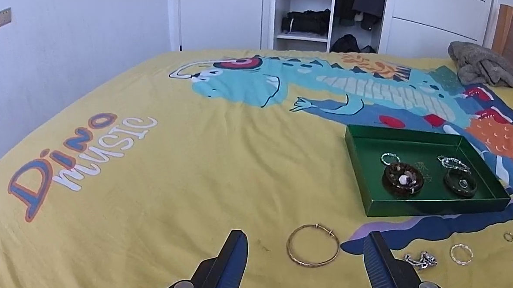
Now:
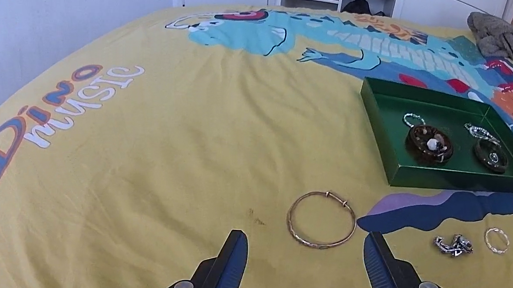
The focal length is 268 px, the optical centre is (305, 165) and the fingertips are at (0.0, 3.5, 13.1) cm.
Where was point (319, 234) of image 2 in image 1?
[311, 256]
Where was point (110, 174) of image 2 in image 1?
[143, 216]
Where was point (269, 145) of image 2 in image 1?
[270, 189]
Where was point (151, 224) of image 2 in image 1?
[184, 254]
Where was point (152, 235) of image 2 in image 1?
[185, 262]
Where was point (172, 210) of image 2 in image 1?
[199, 243]
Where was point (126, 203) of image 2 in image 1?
[160, 238]
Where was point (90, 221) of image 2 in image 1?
[131, 252]
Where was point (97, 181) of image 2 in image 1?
[133, 221]
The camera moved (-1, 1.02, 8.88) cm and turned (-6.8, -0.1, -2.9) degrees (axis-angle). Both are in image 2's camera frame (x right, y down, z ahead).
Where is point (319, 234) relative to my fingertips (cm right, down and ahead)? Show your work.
Same point in image 1: (311, 256)
Lens distortion: too large to triangulate
Depth by eye ≈ 26.0 cm
Right of the camera = (x − centre x) × depth / focal length = (319 − 305) × 26.0 / 268 = 1.4 cm
Down from the camera = (y − centre y) × depth / focal length = (234 − 165) × 26.0 / 268 = 6.7 cm
Offset = (right, down, depth) − fingertips = (1.4, 6.7, 26.0) − (0.0, 3.5, 13.1) = (1.4, 3.2, 12.9) cm
Between the fingers? no
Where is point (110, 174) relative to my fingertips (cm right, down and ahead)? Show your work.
Same point in image 1: (143, 216)
Lens distortion: too large to triangulate
Depth by eye ≈ 25.4 cm
Right of the camera ≈ -23.0 cm
Down from the camera ≈ 1.0 cm
Offset = (right, down, depth) − fingertips = (-23.0, 1.0, 25.4) − (0.0, 3.5, 13.1) = (-23.0, -2.5, 12.3) cm
Between the fingers? no
